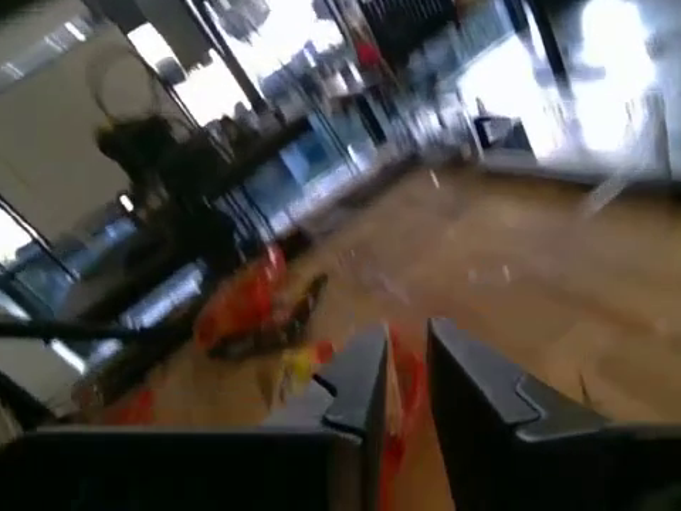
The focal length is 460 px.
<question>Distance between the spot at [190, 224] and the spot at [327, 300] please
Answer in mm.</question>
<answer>247</answer>
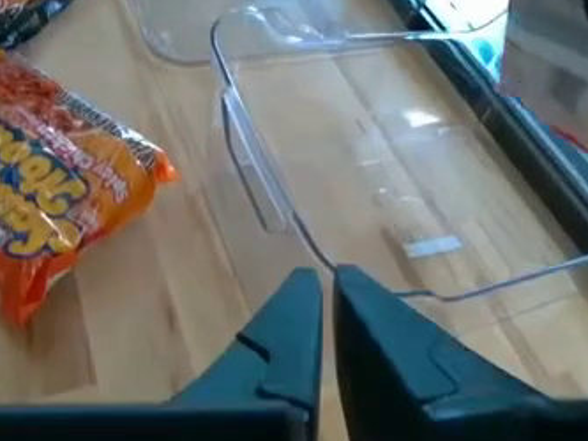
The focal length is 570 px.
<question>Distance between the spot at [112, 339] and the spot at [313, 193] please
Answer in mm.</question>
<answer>154</answer>
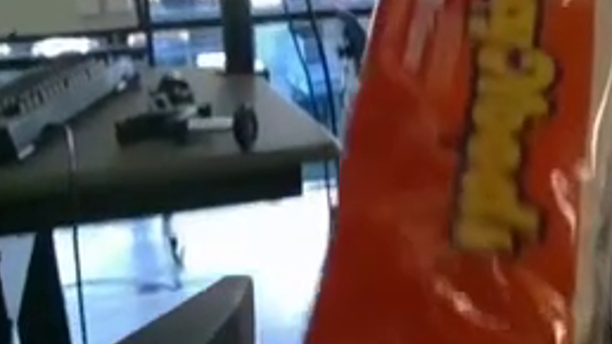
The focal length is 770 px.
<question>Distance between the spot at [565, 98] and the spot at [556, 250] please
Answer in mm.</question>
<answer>18</answer>
